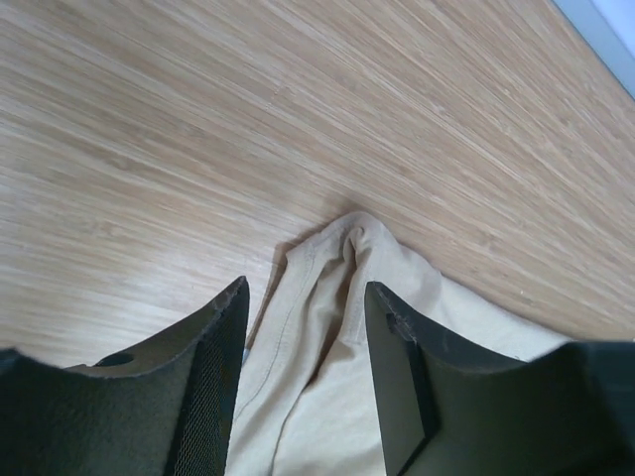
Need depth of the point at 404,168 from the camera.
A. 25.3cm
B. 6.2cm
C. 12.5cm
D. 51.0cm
A. 25.3cm
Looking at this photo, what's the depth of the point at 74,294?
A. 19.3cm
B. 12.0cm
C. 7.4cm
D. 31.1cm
A. 19.3cm
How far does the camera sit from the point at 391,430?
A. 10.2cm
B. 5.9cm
A. 10.2cm
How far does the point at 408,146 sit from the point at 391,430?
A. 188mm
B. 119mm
A. 188mm
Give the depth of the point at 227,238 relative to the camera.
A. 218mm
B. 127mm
A. 218mm
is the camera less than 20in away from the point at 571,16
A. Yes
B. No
A. Yes
